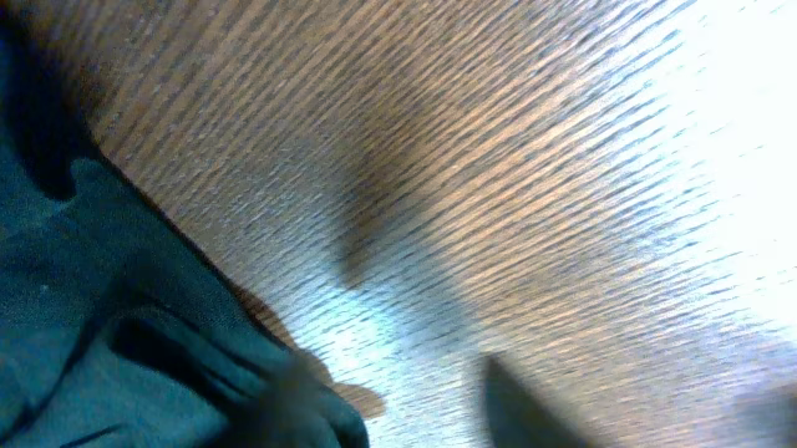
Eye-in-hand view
> Going 0.76 cm along the direction the fingers point: short of the teal cloth at 162,337 still? Return a boolean.
True
> For the teal cloth at 162,337, what's the left/right correction for the gripper (centimetres)? Round it.
7 cm left.
